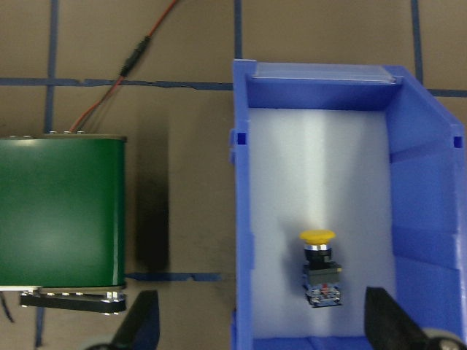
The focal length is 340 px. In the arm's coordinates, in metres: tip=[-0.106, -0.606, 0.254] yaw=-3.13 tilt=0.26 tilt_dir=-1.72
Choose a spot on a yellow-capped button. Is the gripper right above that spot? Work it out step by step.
Yellow-capped button: pixel (319, 266)
Where the gripper would land: (244, 266)
Error right in the image ≈ 0.085 m
Error up in the image ≈ -0.012 m
Image right, in the arm's axes = (cos(yaw), sin(yaw)) = (cos(-3.13), sin(-3.13)) = (-1.000, -0.012)
Image up, in the arm's axes = (-sin(yaw), cos(yaw)) = (0.012, -1.000)
Move = error right · image right + error up · image up = 0.085 · (-1.000, -0.012) + (-0.012) · (0.012, -1.000) = (-0.085, 0.011) m
New position = tip + move = (-0.106, -0.606) + (-0.085, 0.011) = (-0.191, -0.595) m
Length of the move = √((-0.085)² + 0.011²) = 0.086 m
Lined up (within 0.02 m)? 0.086 ≥ 0.02, so no
